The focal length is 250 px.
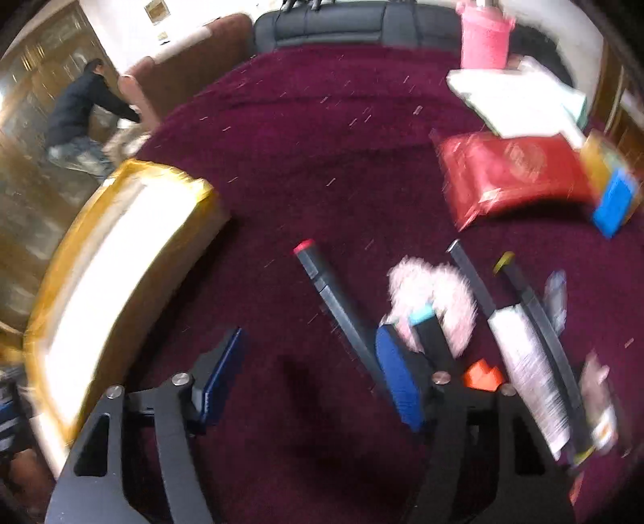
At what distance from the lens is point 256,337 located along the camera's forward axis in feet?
0.472

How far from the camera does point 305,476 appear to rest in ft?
0.325

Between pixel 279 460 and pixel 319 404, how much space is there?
42 mm

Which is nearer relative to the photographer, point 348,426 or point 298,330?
point 348,426

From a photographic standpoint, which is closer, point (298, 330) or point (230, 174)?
point (298, 330)

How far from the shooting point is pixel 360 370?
12.3 cm

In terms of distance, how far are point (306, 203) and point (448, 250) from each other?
4.22 inches

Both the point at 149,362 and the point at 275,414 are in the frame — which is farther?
the point at 149,362

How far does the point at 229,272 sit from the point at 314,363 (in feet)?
0.284

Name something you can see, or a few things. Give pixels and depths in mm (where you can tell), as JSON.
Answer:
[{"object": "red cap", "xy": [304, 246], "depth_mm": 156}, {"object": "yellow-capped marker", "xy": [527, 298]}, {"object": "pink bottle", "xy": [483, 36]}, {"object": "white notepad", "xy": [514, 100]}, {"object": "red packet", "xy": [511, 173], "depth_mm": 127}, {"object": "white tube", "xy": [527, 362]}]

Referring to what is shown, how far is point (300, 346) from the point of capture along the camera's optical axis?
136 millimetres

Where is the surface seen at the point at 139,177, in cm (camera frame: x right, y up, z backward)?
(-21.4, 11.0, -24.5)

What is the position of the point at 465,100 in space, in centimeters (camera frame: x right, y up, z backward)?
(20.0, 21.0, -21.6)

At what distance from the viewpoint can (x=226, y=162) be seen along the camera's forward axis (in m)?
0.235

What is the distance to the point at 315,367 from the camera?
12.9cm

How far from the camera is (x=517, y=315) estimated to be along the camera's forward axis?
0.338 ft

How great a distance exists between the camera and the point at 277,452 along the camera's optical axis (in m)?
0.109

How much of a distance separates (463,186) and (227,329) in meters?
0.191
